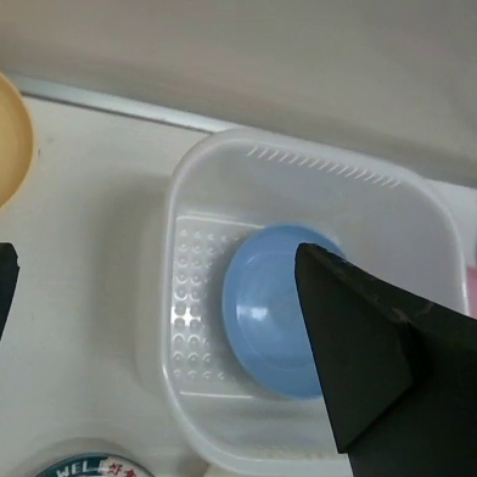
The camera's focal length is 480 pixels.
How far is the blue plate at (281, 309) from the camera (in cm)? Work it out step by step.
Real size ~ 18.7 cm
Edges: (265, 386), (288, 225)
Size in pixels = sqrt((288 - 265)**2 + (386 - 225)**2) = 163 px
Depth = focal length * real size / size in pixels = 480 * 18.7 / 163 = 55.1 cm
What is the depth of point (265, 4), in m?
0.429
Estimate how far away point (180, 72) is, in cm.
53.3
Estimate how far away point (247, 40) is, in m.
0.479
